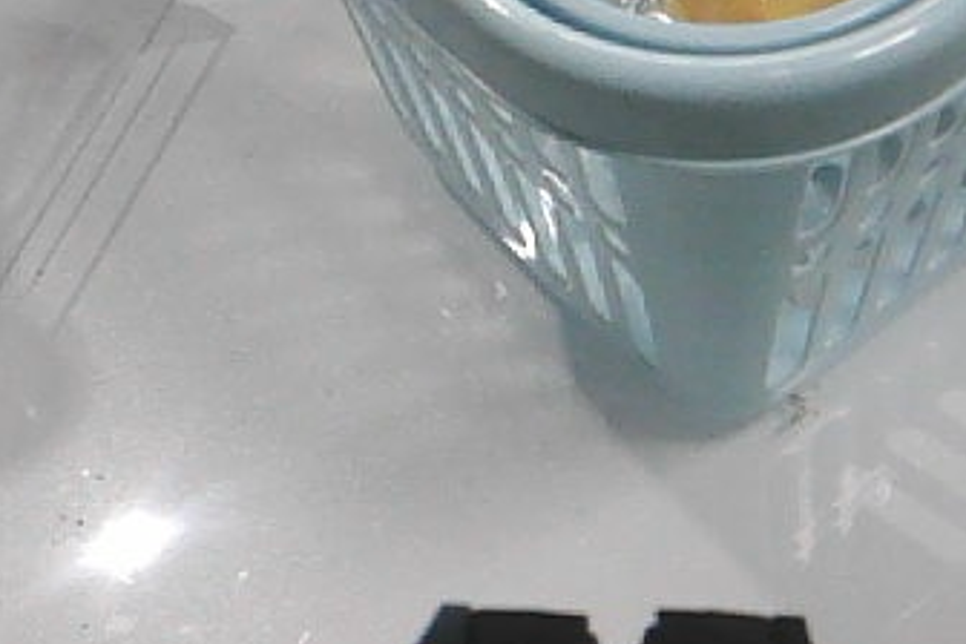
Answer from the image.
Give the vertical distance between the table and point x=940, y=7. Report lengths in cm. Approximately 18.1 centimeters
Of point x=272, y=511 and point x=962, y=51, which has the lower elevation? Point x=272, y=511
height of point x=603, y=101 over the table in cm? Approximately 18.0 centimeters
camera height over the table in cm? Approximately 35.5 centimeters
